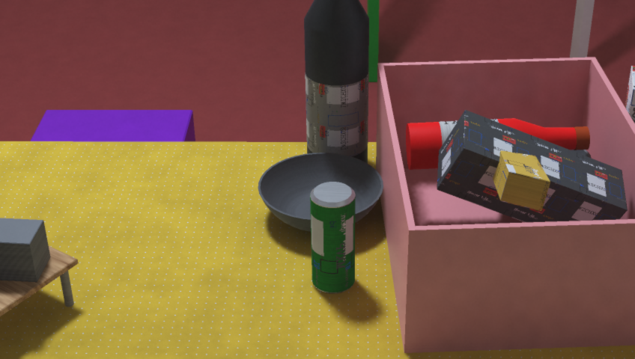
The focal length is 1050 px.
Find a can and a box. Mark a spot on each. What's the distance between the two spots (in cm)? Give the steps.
Can: pixel (332, 237), depth ≈ 123.2 cm
Box: pixel (564, 168), depth ≈ 123.5 cm
Gap across the image ≈ 28.5 cm
Depth gap = 123.5 − 123.2 = 0.3 cm
Total distance = √(gap across the image² + depth gap²) = √(28.5² + 0.3²) = 28.5 cm
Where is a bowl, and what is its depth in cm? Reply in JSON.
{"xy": [309, 172], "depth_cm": 147.1}
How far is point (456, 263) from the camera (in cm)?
112.4
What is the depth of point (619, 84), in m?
3.61
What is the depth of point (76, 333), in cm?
122.6
